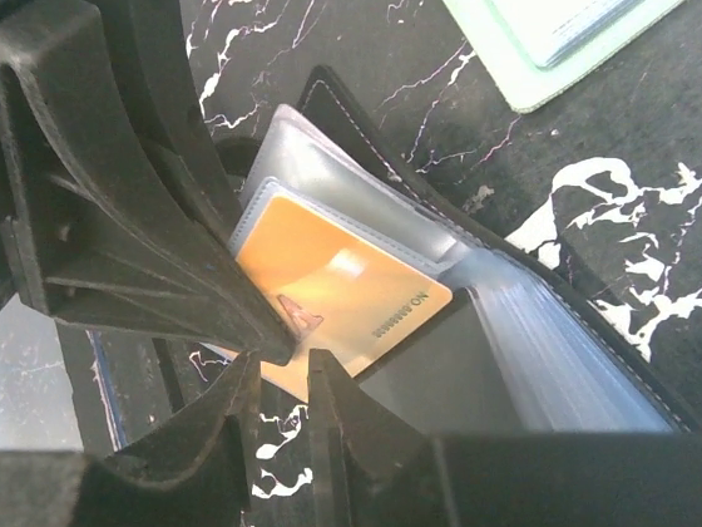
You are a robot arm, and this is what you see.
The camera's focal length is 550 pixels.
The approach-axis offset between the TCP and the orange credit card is 1.5 cm.
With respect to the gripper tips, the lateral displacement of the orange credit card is 2.0 cm right.
